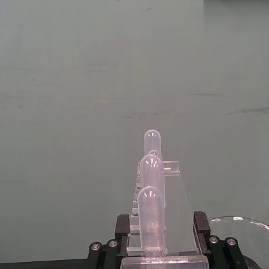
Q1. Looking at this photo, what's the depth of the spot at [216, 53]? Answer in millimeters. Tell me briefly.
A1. The depth of the spot at [216, 53] is 645 mm.

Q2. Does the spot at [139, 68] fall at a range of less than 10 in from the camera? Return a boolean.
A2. false

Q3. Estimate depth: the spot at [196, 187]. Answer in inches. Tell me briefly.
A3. From the viewpoint of this photo, the spot at [196, 187] is 29.7 in away.

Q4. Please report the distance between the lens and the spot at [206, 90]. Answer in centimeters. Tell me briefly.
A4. From where the picture was taken, the spot at [206, 90] is about 66.6 cm away.

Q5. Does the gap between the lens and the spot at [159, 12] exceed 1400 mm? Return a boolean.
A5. false

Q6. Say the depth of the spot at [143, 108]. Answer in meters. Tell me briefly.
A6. Along the camera's viewing axis, the spot at [143, 108] is 0.687 m out.

